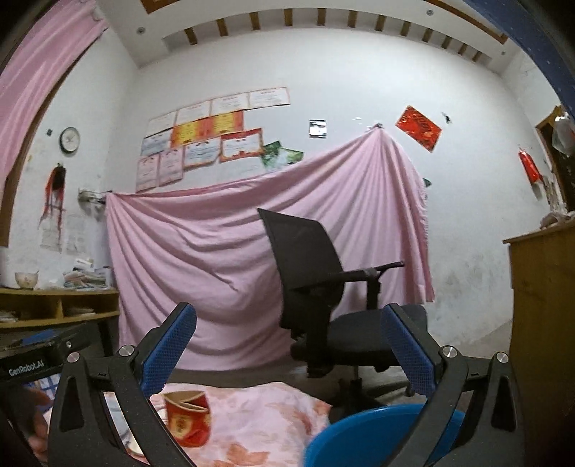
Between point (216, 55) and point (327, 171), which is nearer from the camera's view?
point (327, 171)

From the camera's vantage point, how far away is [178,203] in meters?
1.14

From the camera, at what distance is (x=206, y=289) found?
1.06 m

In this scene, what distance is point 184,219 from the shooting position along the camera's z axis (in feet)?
3.76

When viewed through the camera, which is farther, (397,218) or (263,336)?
(397,218)

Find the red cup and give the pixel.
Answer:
(187, 419)

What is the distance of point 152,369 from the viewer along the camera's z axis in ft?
0.20

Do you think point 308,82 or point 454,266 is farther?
point 308,82

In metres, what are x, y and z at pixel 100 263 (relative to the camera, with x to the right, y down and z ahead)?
(-1.300, 0.169, 1.153)

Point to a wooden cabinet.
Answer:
(543, 316)

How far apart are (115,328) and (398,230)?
190.6cm

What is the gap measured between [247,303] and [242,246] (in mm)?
286

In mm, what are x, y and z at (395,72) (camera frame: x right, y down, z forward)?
(987, -1484, 1357)

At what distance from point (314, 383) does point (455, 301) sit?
1.00 m

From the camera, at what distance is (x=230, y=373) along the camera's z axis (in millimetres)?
1036

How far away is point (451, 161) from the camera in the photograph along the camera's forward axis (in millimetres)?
1198

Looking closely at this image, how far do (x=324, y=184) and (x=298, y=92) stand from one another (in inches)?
30.47

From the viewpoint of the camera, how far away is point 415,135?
1.24 meters

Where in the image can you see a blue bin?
(377,431)

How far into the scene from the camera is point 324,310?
0.53 meters
